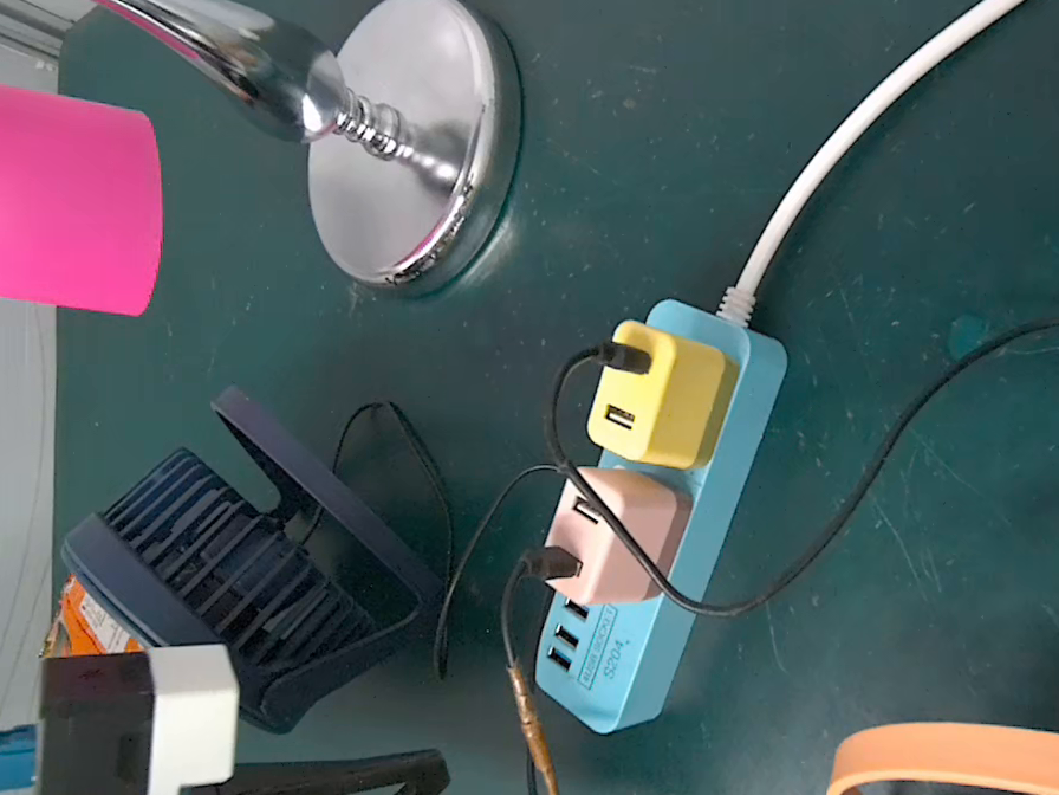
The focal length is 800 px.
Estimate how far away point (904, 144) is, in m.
0.293
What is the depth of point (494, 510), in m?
0.389
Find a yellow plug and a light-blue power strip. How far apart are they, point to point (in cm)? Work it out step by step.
Yellow plug: pixel (655, 414), depth: about 27.2 cm
Light-blue power strip: pixel (616, 680), depth: about 31.3 cm
Gap in the image plane: about 9.5 cm
Depth gap = 31.3 - 27.2 = 4.1 cm
Distance = sqrt(gap in the image plane^2 + depth gap^2) = sqrt(9.5^2 + 4.1^2) = 10.3 cm
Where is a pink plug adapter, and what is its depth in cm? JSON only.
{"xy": [648, 503], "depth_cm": 29.3}
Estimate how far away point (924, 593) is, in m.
0.280
